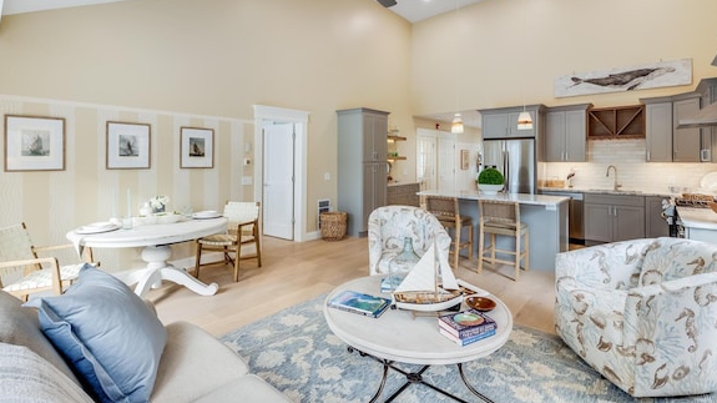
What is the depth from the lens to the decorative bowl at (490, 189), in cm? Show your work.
Opposite edges: (477, 186), (504, 186)
True size across the view ~ 34.8 cm
Apparent size = 504 - 477 = 27 px
Focal length ~ 350 px
Distance from the camera = focal length * true size / apparent size = 350 * 34.8 / 27 = 451.1 cm
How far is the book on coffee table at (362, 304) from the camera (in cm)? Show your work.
Opposite edges: (332, 297), (386, 309)
True size across the view ~ 32.7 cm
Apparent size = sqrt((386 - 332)**2 + (309 - 297)**2) = 55 px
Distance from the camera = focal length * true size / apparent size = 350 * 32.7 / 55 = 208.1 cm
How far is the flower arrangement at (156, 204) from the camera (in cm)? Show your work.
Opposite edges: (140, 207), (168, 203)
True size across the view ~ 29.1 cm
Apparent size = sqrt((168 - 140)**2 + (207 - 203)**2) = 28 px
Distance from the camera = focal length * true size / apparent size = 350 * 29.1 / 28 = 363.8 cm
